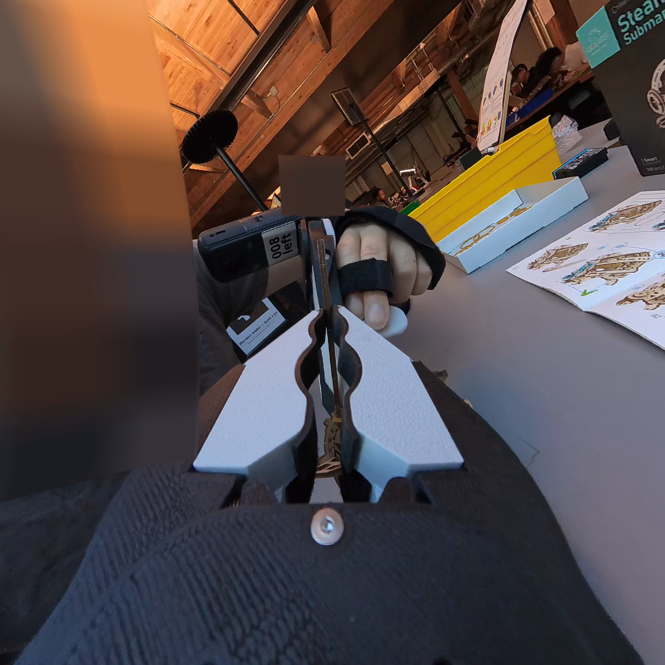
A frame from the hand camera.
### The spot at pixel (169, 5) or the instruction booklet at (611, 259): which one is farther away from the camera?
the spot at pixel (169, 5)

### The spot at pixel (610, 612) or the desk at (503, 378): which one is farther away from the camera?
the desk at (503, 378)

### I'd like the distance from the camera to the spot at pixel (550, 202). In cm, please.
about 36.9 centimeters

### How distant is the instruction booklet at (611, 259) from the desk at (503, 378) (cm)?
about 13.8 centimeters

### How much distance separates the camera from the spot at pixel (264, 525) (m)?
about 0.050 meters

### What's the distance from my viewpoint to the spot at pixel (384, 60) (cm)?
about 414.2 centimeters

